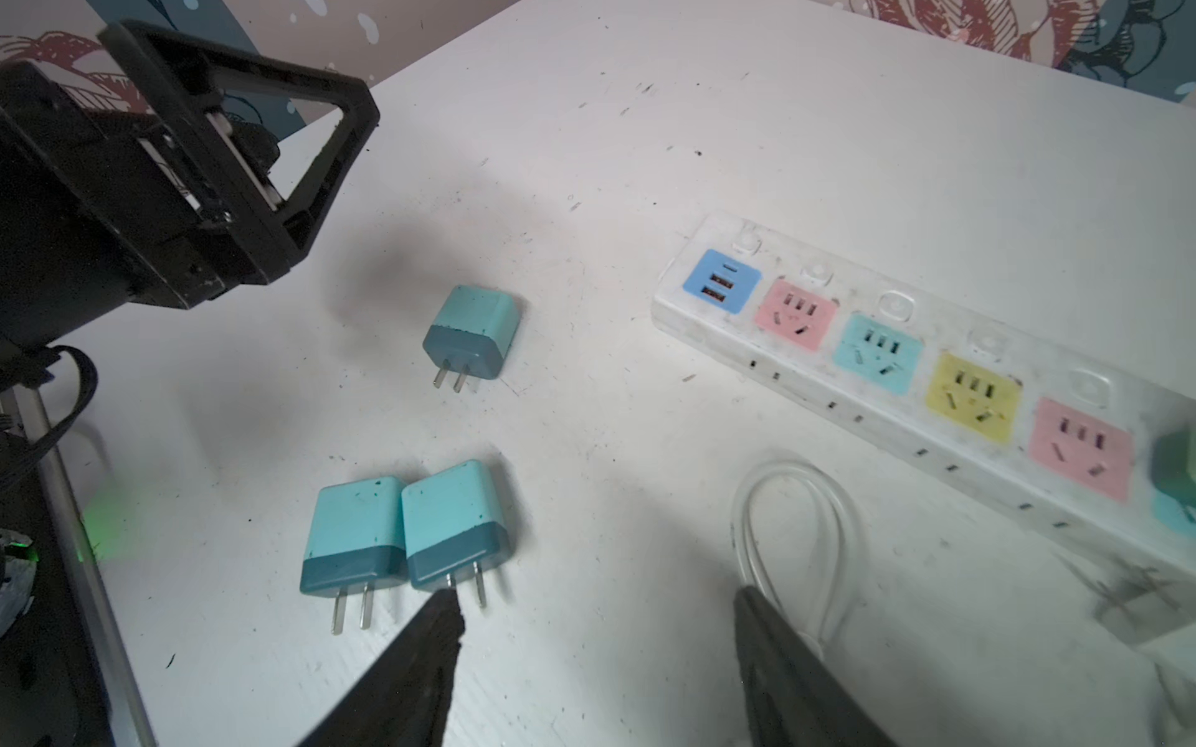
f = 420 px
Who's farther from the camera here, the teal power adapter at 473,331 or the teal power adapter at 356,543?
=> It's the teal power adapter at 473,331.
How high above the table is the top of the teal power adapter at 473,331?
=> Its top is 2.8 centimeters up.
